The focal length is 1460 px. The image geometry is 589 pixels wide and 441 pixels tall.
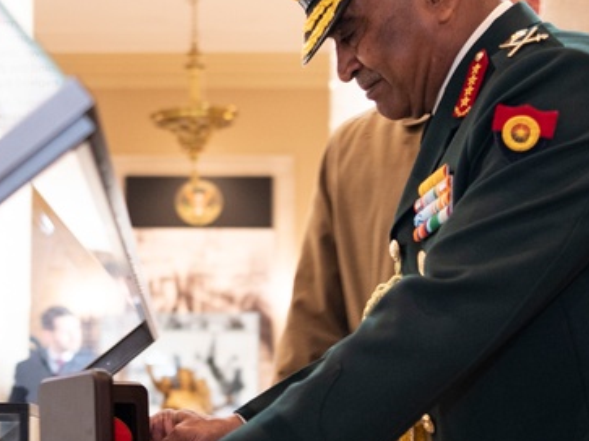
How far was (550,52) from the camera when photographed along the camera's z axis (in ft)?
5.75

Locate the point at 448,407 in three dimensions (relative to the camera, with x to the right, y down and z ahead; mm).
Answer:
(178, 219, 1731)

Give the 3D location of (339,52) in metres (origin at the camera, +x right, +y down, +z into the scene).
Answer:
(0.06, -0.23, 2.00)

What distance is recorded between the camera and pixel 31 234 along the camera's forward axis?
1.68 metres

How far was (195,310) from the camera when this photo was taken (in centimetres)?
1747

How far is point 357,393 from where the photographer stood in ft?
4.92

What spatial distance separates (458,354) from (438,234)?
0.19m

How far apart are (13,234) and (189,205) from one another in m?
15.5

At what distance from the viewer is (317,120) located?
1790cm

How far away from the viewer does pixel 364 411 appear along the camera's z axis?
1.49 m

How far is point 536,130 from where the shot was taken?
1.68 m

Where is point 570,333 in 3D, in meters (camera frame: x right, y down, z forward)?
(0.31, 0.13, 1.68)

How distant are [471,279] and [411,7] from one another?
0.51 metres

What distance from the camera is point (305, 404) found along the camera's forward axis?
149cm

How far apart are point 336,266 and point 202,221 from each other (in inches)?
574

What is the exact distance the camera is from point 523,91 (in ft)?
5.66

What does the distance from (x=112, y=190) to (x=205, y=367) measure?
632 inches
